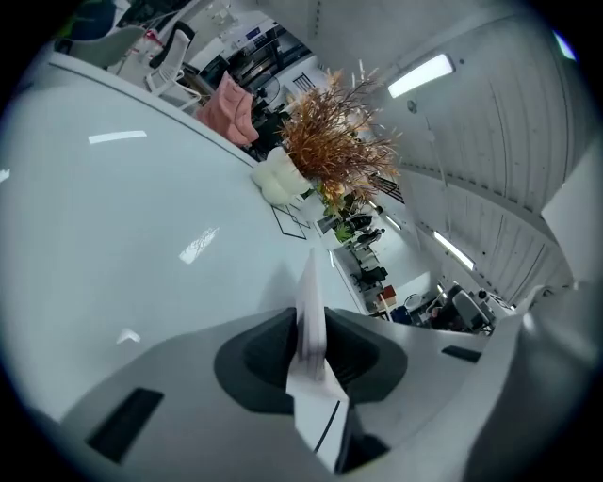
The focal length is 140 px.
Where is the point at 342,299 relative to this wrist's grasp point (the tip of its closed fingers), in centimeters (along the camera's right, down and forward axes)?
(8.1, 9.2, 20.6)

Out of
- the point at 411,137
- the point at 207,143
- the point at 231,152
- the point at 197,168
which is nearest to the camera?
the point at 197,168

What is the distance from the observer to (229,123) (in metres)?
1.061

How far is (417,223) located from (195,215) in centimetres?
490.4

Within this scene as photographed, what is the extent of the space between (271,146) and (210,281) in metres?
2.714

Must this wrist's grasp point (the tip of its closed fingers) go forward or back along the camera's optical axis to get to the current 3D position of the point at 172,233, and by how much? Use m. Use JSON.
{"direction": "back", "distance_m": 0.025}

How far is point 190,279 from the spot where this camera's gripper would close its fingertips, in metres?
0.095

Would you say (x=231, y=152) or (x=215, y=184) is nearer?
(x=215, y=184)

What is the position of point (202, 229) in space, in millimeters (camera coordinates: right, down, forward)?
(-91, -8, 110)

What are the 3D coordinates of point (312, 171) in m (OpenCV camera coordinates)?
(0.012, -0.112, 0.224)

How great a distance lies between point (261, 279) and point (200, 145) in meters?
0.206

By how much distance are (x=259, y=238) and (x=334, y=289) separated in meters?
0.211

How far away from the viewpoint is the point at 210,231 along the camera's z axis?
11.8 cm

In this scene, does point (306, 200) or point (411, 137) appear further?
point (411, 137)

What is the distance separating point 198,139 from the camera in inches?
6.15

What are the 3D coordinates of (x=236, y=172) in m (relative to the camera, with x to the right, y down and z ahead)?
(-0.112, -0.109, 0.209)

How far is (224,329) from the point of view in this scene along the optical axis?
0.082 m

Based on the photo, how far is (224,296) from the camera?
0.098 metres

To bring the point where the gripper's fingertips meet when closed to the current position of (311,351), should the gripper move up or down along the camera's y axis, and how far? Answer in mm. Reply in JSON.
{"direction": "down", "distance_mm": 22}

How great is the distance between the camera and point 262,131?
6.723ft

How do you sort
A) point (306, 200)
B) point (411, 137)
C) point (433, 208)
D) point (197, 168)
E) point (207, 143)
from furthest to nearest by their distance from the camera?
point (433, 208) > point (411, 137) > point (306, 200) > point (207, 143) > point (197, 168)

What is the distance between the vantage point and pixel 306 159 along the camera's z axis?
0.207 m

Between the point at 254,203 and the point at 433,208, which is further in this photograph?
the point at 433,208

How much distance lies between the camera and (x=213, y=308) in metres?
0.085

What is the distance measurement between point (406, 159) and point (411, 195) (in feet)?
3.347

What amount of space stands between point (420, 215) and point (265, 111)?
17.227 feet

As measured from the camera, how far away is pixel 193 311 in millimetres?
72
